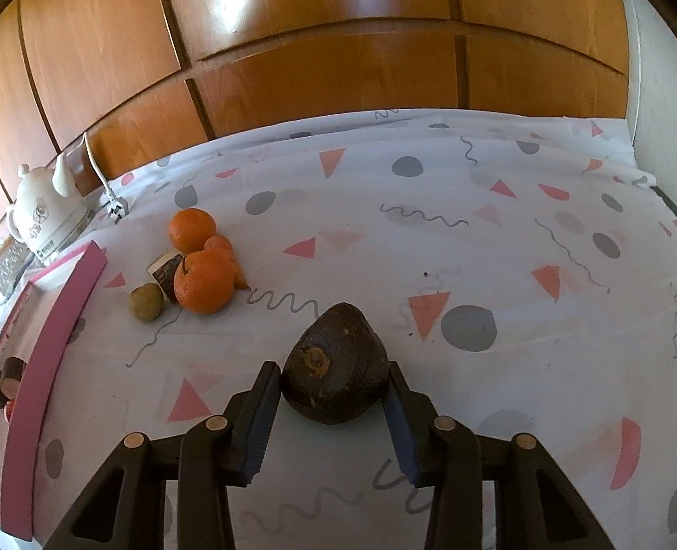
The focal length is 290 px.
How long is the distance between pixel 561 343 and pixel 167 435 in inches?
8.13

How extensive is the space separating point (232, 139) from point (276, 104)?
0.083 m

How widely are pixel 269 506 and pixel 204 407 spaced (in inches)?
2.33

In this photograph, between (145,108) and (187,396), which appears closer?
(187,396)

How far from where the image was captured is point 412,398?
3.45 inches

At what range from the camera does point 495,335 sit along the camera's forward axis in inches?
4.95

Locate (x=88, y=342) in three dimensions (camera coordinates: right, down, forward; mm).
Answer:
(-196, 50, 156)

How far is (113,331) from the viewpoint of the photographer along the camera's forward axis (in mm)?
162

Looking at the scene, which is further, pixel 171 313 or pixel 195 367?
pixel 171 313

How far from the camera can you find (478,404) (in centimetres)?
10.3

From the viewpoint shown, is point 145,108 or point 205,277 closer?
point 205,277

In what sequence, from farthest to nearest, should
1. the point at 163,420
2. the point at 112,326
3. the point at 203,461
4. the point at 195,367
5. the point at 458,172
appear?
the point at 458,172 → the point at 112,326 → the point at 195,367 → the point at 163,420 → the point at 203,461

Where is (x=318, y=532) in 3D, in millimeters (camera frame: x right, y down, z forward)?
(-7, 95, 74)

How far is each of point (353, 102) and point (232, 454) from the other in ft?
1.345

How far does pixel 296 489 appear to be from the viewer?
0.088 metres

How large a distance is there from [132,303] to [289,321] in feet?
0.375

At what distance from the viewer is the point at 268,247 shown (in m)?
0.203

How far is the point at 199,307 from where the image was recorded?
0.151 m

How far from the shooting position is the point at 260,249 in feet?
0.664

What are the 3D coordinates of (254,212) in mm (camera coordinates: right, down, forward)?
(-73, -56, 239)

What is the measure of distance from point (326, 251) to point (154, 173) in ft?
1.222

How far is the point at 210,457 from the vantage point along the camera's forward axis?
2.22 inches

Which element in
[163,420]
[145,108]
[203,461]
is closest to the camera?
[203,461]
